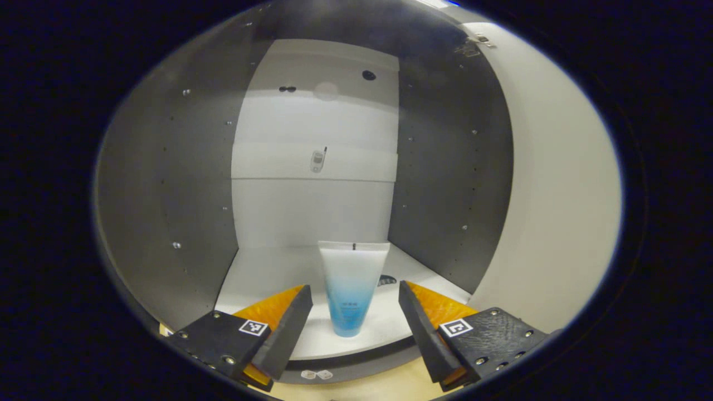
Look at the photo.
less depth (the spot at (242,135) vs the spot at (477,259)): The spot at (477,259)
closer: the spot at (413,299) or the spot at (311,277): The spot at (413,299)
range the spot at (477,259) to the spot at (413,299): 0.208 metres
